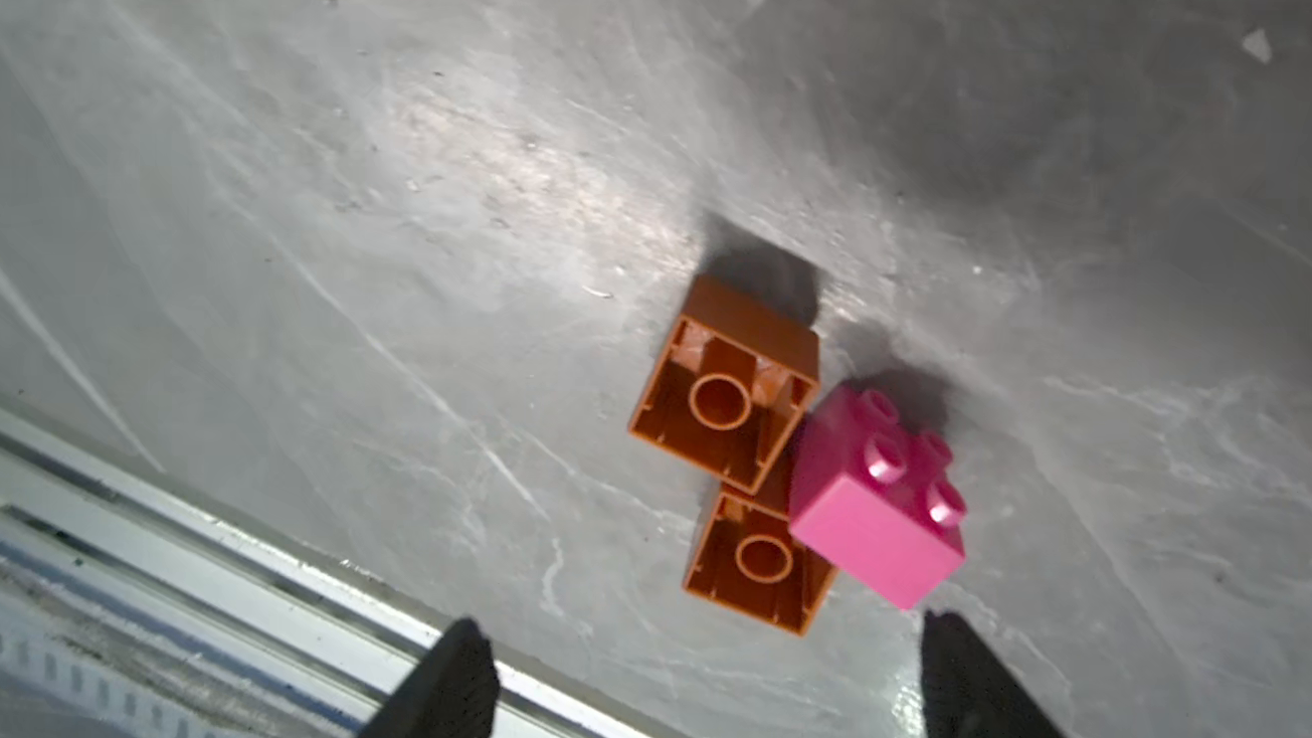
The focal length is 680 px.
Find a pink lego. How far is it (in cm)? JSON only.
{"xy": [879, 510], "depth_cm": 13.6}
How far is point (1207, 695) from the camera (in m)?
0.177
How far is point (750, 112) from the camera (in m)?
0.142
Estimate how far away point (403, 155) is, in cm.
15.9
